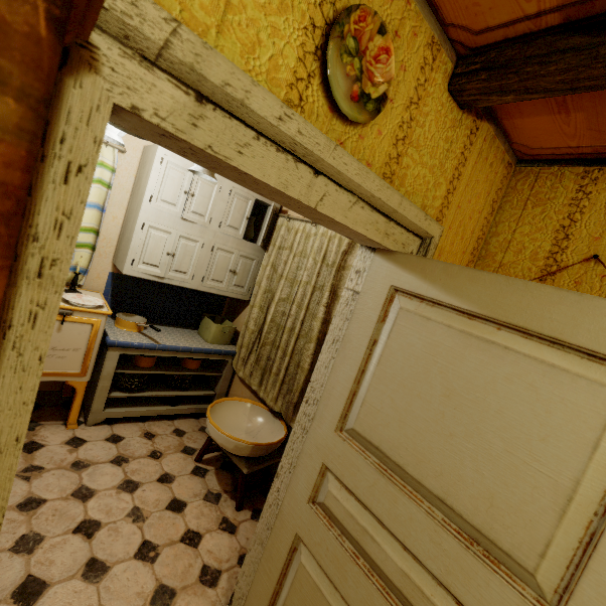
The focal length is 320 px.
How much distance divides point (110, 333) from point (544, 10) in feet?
10.7

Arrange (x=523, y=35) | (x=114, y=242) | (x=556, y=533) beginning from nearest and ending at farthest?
(x=556, y=533) < (x=523, y=35) < (x=114, y=242)

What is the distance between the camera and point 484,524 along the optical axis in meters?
0.97

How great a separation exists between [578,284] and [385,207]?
3.74ft

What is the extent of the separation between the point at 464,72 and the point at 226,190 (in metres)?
2.27

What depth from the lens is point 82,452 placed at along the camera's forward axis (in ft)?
8.21

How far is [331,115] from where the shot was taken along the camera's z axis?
1013 millimetres

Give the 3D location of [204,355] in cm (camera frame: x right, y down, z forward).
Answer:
(-100, 54, 329)

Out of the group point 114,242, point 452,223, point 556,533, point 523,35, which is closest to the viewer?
point 556,533

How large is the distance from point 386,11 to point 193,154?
778 millimetres

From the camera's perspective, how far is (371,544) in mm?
1217

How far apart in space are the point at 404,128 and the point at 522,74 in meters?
0.41

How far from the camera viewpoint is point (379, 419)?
129cm

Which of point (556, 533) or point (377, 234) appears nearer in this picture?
point (556, 533)

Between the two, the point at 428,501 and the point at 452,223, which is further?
the point at 452,223

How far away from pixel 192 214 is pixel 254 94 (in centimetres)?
235

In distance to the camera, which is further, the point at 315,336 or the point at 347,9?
the point at 315,336

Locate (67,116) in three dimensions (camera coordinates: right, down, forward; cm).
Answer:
(-45, -36, 61)

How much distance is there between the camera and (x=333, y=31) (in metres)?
0.89

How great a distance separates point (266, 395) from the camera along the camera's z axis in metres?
3.00

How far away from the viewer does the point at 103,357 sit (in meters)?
2.76

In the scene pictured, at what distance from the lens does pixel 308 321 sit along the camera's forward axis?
279 cm

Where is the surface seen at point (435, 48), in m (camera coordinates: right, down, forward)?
(0.49, -0.95, 1.20)
